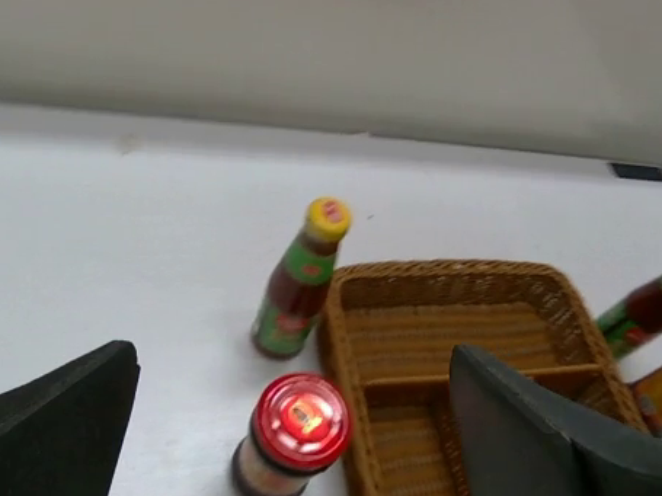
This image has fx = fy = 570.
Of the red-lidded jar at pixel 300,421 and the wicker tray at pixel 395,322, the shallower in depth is the red-lidded jar.
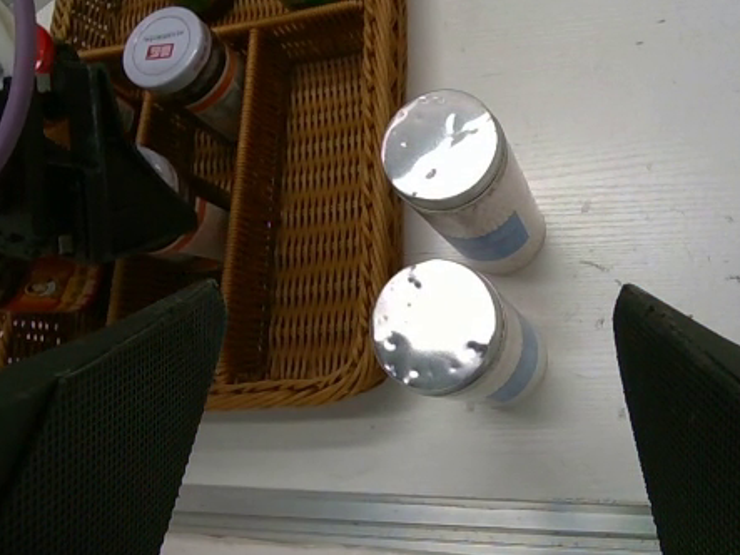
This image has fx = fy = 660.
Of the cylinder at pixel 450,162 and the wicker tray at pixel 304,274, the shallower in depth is the cylinder.
